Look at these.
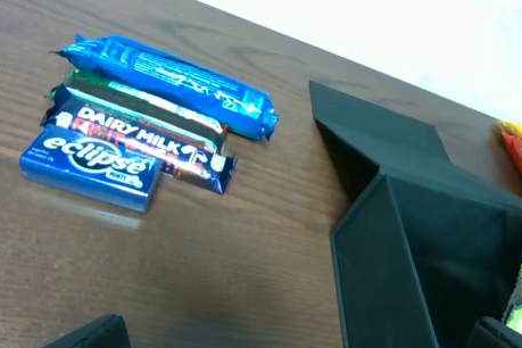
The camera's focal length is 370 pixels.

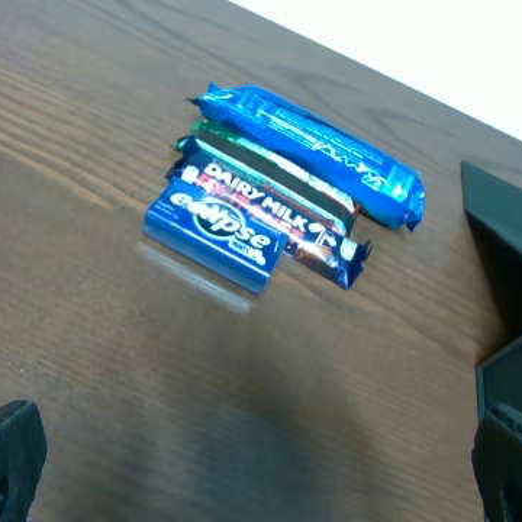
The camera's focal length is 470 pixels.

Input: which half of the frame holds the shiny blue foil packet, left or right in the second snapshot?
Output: right
